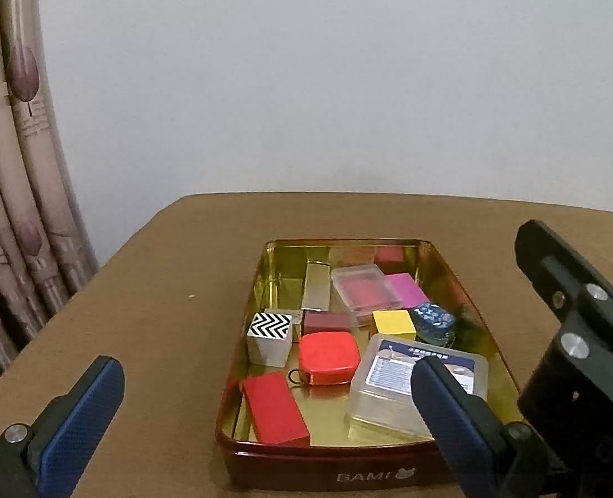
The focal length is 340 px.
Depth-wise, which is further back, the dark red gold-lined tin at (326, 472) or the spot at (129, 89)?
spot at (129, 89)

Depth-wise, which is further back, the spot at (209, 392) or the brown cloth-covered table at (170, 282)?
brown cloth-covered table at (170, 282)

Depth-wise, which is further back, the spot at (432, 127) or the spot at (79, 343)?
spot at (432, 127)

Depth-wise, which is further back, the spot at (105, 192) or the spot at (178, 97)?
spot at (105, 192)

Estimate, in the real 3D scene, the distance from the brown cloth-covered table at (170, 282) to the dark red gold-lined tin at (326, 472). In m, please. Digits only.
0.278

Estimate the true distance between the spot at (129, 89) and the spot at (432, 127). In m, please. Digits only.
0.566

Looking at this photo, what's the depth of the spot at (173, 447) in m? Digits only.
0.179

